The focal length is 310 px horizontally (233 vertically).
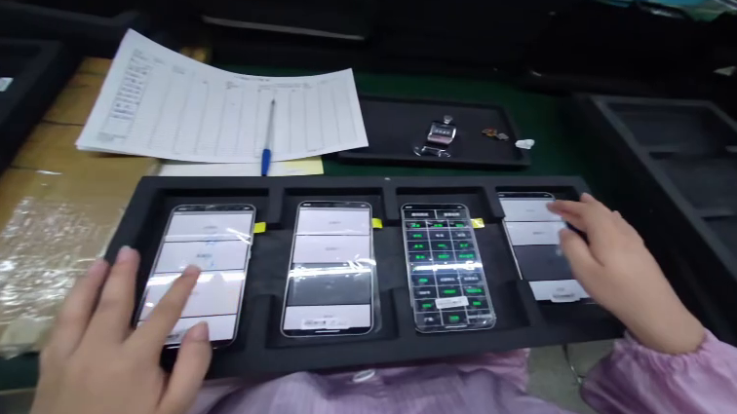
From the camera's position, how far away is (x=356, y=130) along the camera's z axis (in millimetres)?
373

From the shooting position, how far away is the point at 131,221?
0.968 feet

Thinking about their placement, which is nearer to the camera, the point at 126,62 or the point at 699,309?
the point at 699,309

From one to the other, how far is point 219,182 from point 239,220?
0.176 ft

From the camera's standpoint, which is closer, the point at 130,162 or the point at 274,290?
the point at 274,290

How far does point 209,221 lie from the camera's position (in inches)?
12.19

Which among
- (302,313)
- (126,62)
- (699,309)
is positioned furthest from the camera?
(126,62)

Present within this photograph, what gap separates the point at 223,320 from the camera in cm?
26.9

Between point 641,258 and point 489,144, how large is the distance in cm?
24.1

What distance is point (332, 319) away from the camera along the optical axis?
274 millimetres

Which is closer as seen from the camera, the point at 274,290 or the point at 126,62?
the point at 274,290

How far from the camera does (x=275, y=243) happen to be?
0.31m

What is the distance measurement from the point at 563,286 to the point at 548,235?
0.223 ft

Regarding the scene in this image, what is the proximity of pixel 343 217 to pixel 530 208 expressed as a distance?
0.21 meters

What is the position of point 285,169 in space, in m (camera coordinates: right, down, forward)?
(-0.094, -0.057, 0.359)

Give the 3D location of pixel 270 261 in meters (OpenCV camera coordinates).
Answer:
(-0.091, 0.066, 0.299)

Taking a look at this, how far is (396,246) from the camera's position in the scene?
1.027 ft

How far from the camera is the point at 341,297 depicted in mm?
283

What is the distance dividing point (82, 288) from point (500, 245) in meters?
0.34

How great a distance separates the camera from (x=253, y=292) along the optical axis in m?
0.29

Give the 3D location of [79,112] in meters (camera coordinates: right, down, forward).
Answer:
(-0.328, -0.143, 0.365)

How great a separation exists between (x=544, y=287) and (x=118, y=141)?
1.564 feet

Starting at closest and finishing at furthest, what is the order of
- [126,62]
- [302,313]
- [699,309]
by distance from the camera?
[302,313]
[699,309]
[126,62]
